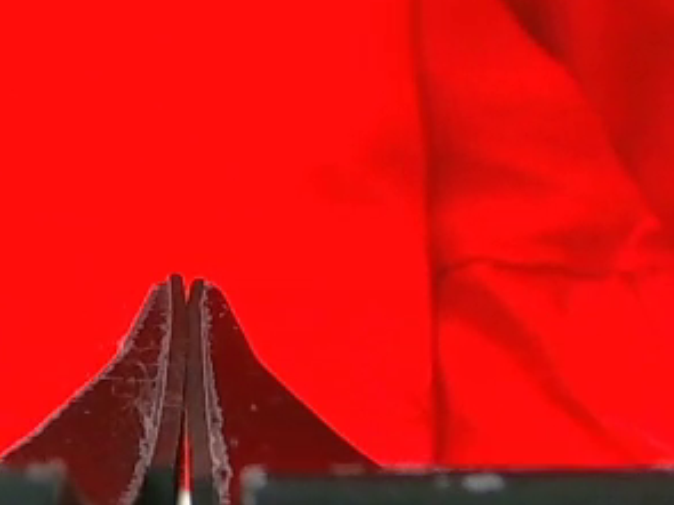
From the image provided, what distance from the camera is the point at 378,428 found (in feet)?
0.708

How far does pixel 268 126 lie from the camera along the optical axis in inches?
7.52

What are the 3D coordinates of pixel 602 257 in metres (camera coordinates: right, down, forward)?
(0.048, 0.000, 0.175)

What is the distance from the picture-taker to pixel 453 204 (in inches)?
7.45

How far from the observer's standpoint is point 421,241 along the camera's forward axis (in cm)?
19.7

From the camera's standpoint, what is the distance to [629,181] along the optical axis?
16.7 centimetres

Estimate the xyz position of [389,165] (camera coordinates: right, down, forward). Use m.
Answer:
(0.011, -0.018, 0.191)

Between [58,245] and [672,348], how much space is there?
13.4 centimetres

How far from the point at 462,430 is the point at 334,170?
67mm

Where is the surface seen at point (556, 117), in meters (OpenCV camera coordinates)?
(0.039, -0.025, 0.167)

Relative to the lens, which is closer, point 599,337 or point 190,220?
point 599,337

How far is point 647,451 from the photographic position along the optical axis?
19.5 centimetres

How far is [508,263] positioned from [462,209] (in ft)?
0.046

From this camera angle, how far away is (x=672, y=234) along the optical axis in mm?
187

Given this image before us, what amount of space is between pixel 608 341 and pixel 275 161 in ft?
0.248

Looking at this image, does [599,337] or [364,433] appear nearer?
[599,337]

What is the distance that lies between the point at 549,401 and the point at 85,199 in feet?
0.367

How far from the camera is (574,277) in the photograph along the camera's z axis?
0.587 feet

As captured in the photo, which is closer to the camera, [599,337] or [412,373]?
[599,337]

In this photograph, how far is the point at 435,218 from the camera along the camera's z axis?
19.4 cm

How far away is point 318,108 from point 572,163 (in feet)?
0.170
